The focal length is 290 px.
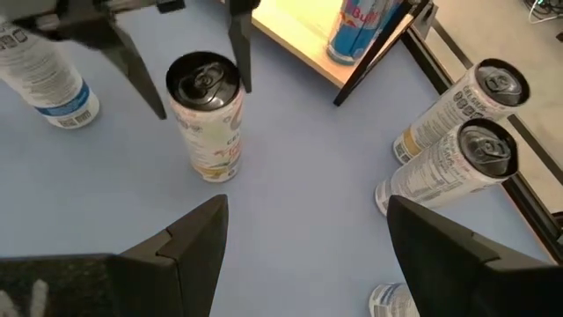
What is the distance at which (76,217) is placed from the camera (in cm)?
29.6

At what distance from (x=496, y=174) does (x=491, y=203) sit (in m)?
0.21

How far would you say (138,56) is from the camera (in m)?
0.19

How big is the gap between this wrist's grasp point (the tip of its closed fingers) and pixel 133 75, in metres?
0.16

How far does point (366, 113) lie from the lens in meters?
0.41

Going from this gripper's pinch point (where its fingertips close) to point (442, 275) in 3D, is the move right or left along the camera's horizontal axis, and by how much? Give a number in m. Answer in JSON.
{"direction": "right", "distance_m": 0.030}

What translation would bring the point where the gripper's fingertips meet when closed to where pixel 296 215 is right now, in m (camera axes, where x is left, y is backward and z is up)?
(-0.001, -0.224, -0.046)

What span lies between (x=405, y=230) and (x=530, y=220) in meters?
0.41

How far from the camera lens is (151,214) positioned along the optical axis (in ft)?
1.01

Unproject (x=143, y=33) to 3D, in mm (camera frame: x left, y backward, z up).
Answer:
(203, -403, 181)

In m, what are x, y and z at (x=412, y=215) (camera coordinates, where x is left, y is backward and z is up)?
(-0.039, -0.088, -0.017)

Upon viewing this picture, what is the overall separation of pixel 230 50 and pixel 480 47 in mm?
1961

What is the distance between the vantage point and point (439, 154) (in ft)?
0.80

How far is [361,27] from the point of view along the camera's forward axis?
1.061 feet

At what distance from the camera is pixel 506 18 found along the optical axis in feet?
6.35

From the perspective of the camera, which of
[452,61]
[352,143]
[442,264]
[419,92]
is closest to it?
[442,264]

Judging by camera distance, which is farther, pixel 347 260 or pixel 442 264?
pixel 347 260

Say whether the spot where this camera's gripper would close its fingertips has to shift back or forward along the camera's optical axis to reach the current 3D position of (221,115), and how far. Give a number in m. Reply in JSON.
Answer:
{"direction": "forward", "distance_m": 0.100}

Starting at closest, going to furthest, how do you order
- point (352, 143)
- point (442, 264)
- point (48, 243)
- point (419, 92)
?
point (442, 264)
point (48, 243)
point (352, 143)
point (419, 92)

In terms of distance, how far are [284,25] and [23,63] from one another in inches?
11.45

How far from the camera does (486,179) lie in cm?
21.7

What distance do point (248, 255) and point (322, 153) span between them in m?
0.16

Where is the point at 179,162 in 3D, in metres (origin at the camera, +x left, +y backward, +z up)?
(0.127, -0.337, -0.003)

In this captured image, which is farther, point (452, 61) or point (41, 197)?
point (452, 61)

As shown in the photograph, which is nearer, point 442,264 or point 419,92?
point 442,264

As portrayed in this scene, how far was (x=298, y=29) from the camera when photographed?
398 mm

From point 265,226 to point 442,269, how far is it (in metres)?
0.26
